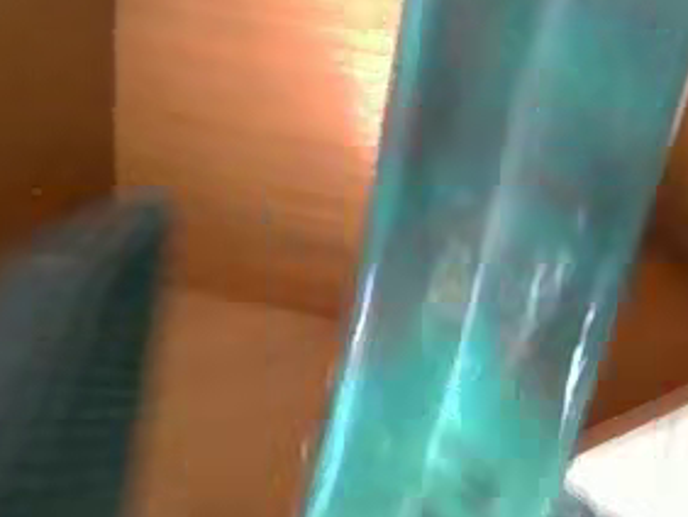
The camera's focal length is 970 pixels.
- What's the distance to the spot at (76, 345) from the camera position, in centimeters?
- 7.1 cm
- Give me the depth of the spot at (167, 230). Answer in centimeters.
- 9.5 cm
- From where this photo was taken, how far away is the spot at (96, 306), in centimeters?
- 7.6 cm
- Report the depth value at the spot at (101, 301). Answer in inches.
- 3.0 in
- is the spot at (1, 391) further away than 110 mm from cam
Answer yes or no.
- no
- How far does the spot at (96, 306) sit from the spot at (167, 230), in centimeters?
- 2.0 cm
